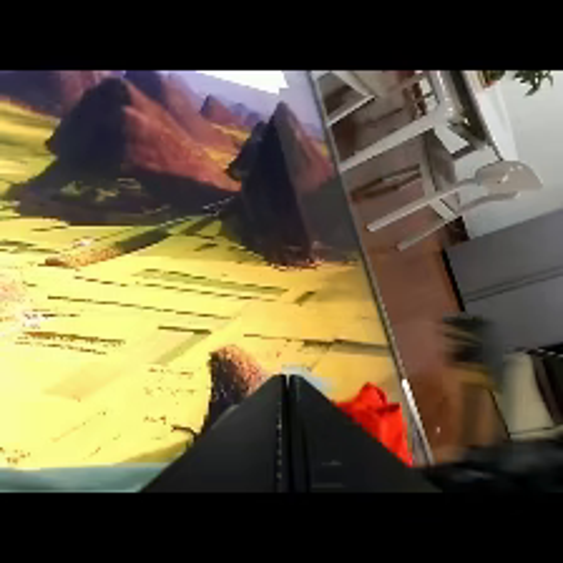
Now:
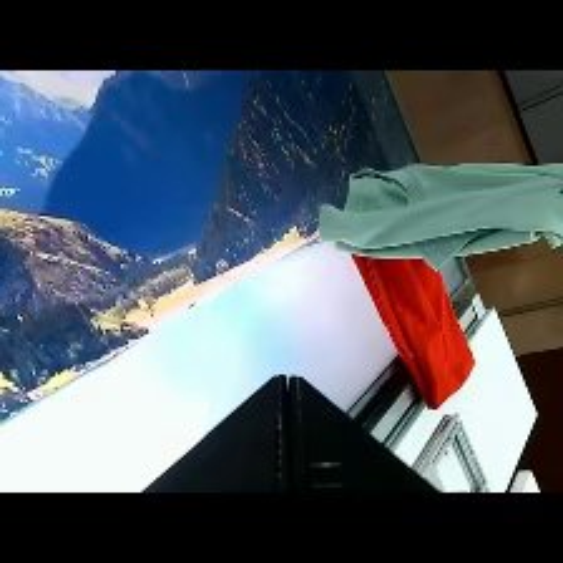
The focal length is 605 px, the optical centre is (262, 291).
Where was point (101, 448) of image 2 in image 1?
out of view
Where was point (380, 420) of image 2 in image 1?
out of view
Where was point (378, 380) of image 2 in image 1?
out of view
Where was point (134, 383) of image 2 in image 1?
out of view
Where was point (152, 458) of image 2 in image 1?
out of view
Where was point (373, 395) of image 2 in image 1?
out of view
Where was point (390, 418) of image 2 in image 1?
out of view
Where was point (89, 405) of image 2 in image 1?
out of view
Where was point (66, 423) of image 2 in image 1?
out of view
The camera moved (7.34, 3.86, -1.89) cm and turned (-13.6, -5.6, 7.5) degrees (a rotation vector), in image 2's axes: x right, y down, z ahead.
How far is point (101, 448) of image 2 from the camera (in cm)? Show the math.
Same point in image 1: out of view, so can't triangulate
Depth by eye ≈ 50.4 cm
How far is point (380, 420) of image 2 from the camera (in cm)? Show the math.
Same point in image 1: out of view, so can't triangulate
Depth by eye ≈ 80.4 cm
